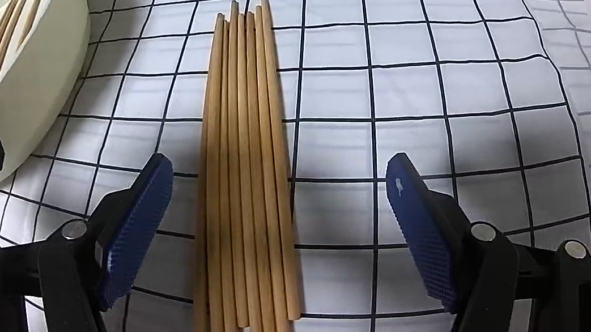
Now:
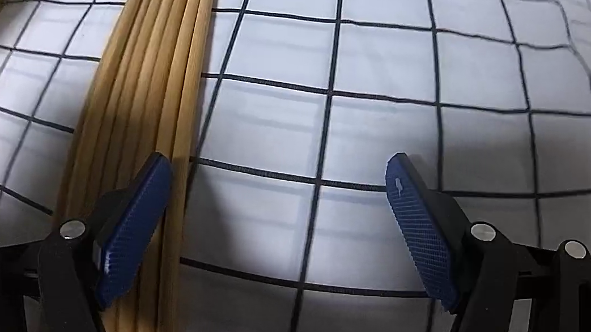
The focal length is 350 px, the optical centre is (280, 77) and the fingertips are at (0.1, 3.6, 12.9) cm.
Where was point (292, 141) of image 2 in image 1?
[354, 156]
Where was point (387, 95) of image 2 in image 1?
[411, 115]
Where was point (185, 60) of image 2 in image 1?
[268, 112]
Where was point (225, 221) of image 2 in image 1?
[319, 217]
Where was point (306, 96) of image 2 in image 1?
[358, 125]
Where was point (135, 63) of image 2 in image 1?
[232, 119]
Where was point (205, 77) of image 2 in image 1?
[285, 122]
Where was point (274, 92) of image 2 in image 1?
[336, 125]
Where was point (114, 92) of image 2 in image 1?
[223, 143]
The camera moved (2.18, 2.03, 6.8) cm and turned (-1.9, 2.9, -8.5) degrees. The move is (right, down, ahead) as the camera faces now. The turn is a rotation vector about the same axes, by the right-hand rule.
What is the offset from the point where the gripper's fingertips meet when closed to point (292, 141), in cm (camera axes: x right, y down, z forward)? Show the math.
Match in image 1: (354, 156)
Lens distortion: too large to triangulate
Depth by eye ≈ 13.4 cm
Right of the camera = (x − centre x) × depth ÷ focal length = (292 − 280) × 13.4 ÷ 350 = 0.5 cm
Down from the camera = (y − centre y) × depth ÷ focal length = (141 − 77) × 13.4 ÷ 350 = 2.5 cm
From the fingertips = (right, down, depth) − fingertips = (0.5, 2.5, 13.4) − (0.1, 3.6, 12.9) = (0.4, -1.1, 0.5) cm
Between the fingers? maybe
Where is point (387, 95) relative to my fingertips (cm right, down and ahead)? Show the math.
Match in image 1: (411, 115)
Lens distortion: too large to triangulate
Depth by eye ≈ 14.2 cm
Right of the camera ≈ 4.5 cm
Down from the camera ≈ 0.7 cm
From the fingertips = (right, down, depth) − fingertips = (4.5, 0.7, 14.2) − (0.1, 3.6, 12.9) = (4.4, -2.9, 1.3) cm
Between the fingers? no
